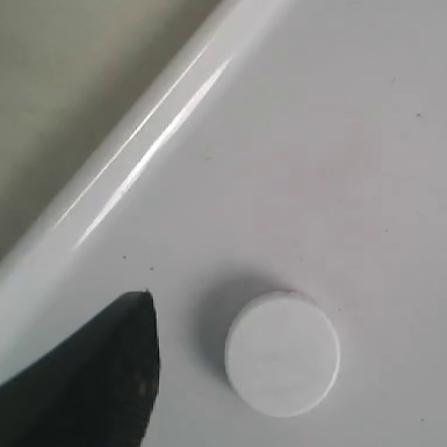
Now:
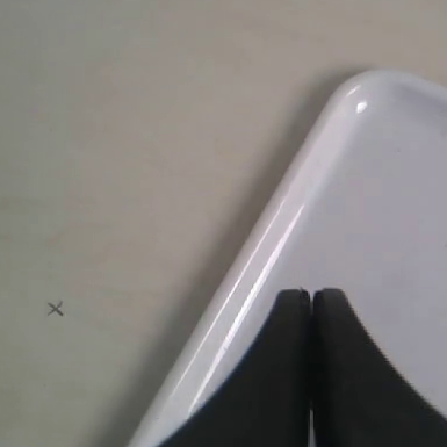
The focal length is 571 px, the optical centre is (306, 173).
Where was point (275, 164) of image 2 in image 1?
out of view
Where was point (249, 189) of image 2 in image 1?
[180, 3]
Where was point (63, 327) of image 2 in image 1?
out of view
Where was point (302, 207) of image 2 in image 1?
[246, 39]
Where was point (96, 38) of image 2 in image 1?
out of view
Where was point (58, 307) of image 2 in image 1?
out of view
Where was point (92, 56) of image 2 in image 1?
out of view
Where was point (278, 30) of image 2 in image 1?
out of view
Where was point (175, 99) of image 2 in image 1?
out of view
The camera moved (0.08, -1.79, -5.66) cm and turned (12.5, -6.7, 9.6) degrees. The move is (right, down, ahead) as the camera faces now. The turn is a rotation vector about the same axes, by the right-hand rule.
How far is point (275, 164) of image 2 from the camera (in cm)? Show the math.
In image 1: out of view, so can't triangulate
Depth by eye ≈ 30.7 cm
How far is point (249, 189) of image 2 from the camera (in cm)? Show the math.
In image 1: (180, 3)
Lens distortion: small
With the camera's turn undone = (180, 3) rotated by (-12.5, 6.7, -9.6) degrees = (237, 150)
Disparity in y = 150 − 189 = -39 px
Pixels from centre = 150 − 173 = -23 px
Depth = (focal length × move down − pixels from centre × move ahead) ÷ disparity = (571 × (-1.79) − (-23) × (-5.66)) ÷ (-39) = (-1022.09 − 130.18) ÷ (-39) = -1152.27 ÷ (-39) = 29.5 cm
